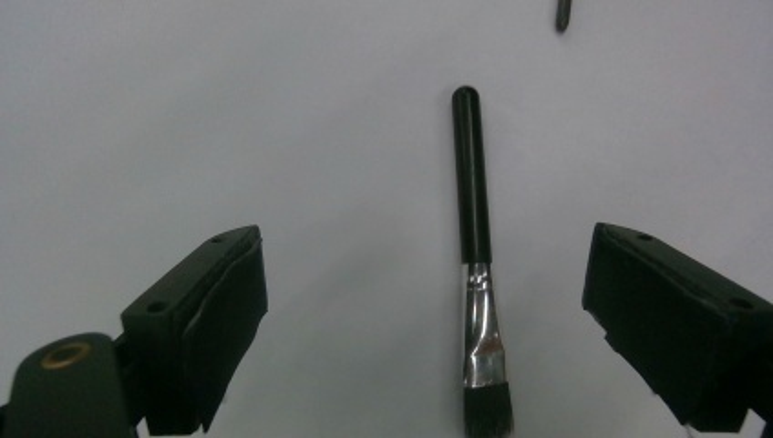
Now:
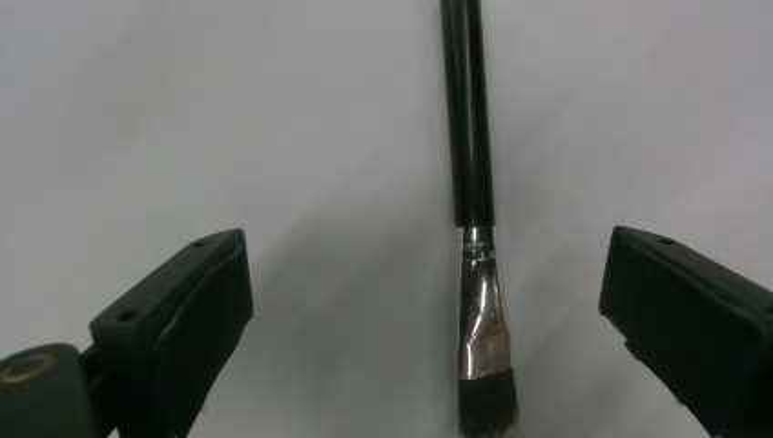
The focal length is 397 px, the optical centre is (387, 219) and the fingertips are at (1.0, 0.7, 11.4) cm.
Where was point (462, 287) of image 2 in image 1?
[466, 311]
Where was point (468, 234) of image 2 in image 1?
[471, 269]
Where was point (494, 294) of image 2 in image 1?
[493, 317]
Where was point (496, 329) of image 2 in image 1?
[494, 346]
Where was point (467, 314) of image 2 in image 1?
[471, 332]
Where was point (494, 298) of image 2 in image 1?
[493, 320]
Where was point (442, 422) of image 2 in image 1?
[449, 428]
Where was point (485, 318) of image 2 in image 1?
[486, 335]
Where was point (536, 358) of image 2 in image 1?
[528, 376]
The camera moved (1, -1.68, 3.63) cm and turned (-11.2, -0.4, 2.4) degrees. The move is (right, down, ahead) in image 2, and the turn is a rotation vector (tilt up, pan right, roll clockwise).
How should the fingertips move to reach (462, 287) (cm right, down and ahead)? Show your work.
In image 1: (466, 311)
Lens distortion: small
With the camera's turn undone = (466, 311) rotated by (11.2, 0.4, -2.4) degrees = (469, 229)
Parallax in y = 229 − 287 = -58 px
Pixels from centre = 229 − 219 = 10 px
Depth = (focal length × move down − pixels from centre × move ahead) ÷ parallax = (397 × (-1.68) − 10 × 3.63) ÷ (-58) = (-666.96 − 36.3) ÷ (-58) = -703.26 ÷ (-58) = 12.1 cm
Right of the camera = (x − centre x) × depth ÷ focal length = (462 − 387) × 12.1 ÷ 397 = 2.3 cm
Down from the camera = (y − centre y) × depth ÷ focal length = (287 − 219) × 12.1 ÷ 397 = 2.1 cm
Offset = (right, down, depth) − fingertips = (2.3, 2.1, 12.1) − (1.0, 0.7, 11.4) = (1.3, 1.4, 0.7) cm
Between the fingers? maybe
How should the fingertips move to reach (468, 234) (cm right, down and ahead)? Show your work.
In image 1: (471, 269)
Lens distortion: small
With the camera's turn undone = (471, 269) rotated by (11.2, 0.4, -2.4) degrees = (474, 188)
Parallax in y = 188 − 234 = -46 px
Pixels from centre = 188 − 219 = -31 px
Depth = (focal length × move down − pixels from centre × move ahead) ÷ parallax = (397 × (-1.68) − (-31) × 3.63) ÷ (-46) = (-666.96 − (-112.53)) ÷ (-46) = -554.43 ÷ (-46) = 12.1 cm
Right of the camera = (x − centre x) × depth ÷ focal length = (468 − 387) × 12.1 ÷ 397 = 2.5 cm
Down from the camera = (y − centre y) × depth ÷ focal length = (234 − 219) × 12.1 ÷ 397 = 0.5 cm
Offset = (right, down, depth) − fingertips = (2.5, 0.5, 12.1) − (1.0, 0.7, 11.4) = (1.5, -0.2, 0.7) cm
Between the fingers? maybe
